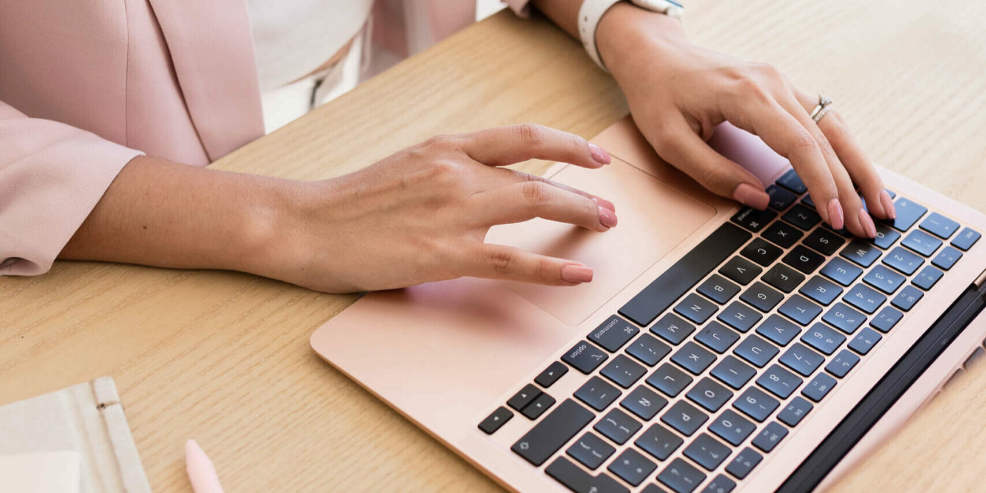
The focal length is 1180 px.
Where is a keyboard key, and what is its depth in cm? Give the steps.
Location: (684, 274)
Opposite edges: (628, 318), (740, 229)
Span in the image = √((740 − 628)² + (318 − 229)²) = 143 px
True span ≈ 7.8 cm
Distance from the camera = focal length × true span ÷ span in the image = 1180 × 7.8 ÷ 143 = 64.4 cm
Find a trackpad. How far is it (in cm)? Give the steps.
Location: (612, 248)
Opposite edges: (508, 287), (685, 194)
Span in the image = √((685 − 508)² + (287 − 194)²) = 200 px
True span ≈ 11.3 cm
Distance from the camera = focal length × true span ÷ span in the image = 1180 × 11.3 ÷ 200 = 66.7 cm
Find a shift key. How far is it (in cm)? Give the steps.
Location: (552, 432)
Opposite edges: (521, 456), (585, 408)
Span in the image = √((585 − 521)² + (456 − 408)²) = 80 px
True span ≈ 3.8 cm
Distance from the camera = focal length × true span ÷ span in the image = 1180 × 3.8 ÷ 80 = 56.0 cm
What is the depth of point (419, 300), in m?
0.629
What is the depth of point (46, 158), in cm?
62.6
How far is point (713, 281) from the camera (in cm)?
63.2
